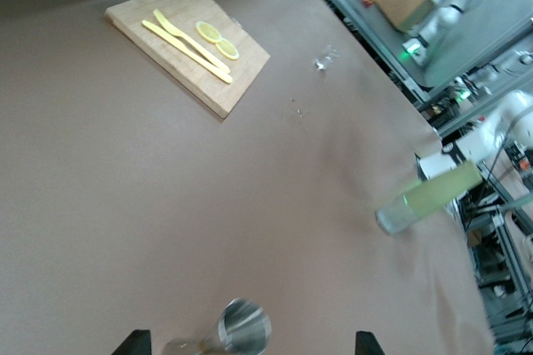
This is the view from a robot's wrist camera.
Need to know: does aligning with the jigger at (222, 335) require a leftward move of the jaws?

Yes

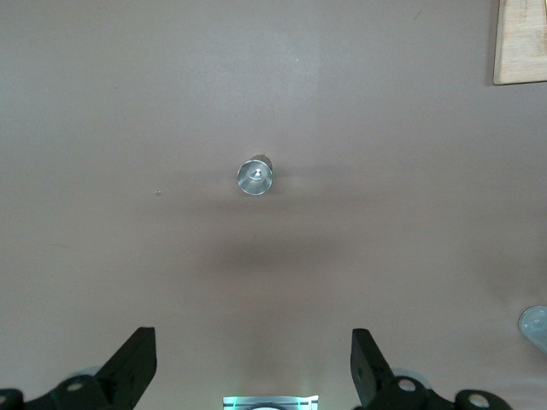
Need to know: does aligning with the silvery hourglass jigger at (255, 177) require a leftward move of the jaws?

Yes

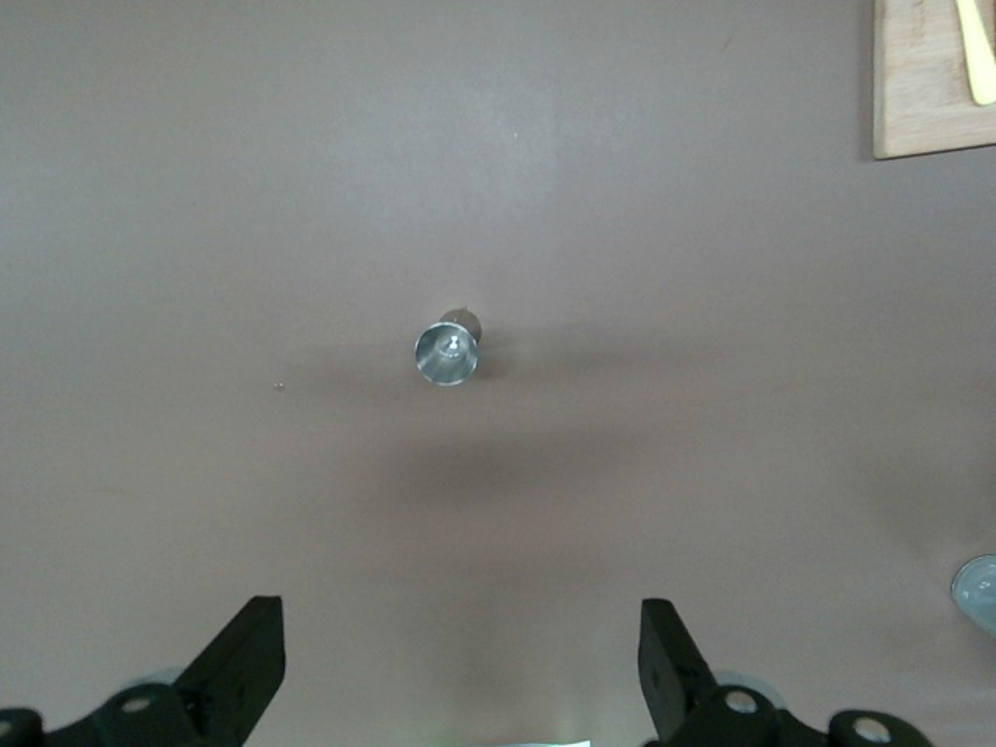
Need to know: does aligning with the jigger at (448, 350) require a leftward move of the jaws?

Yes

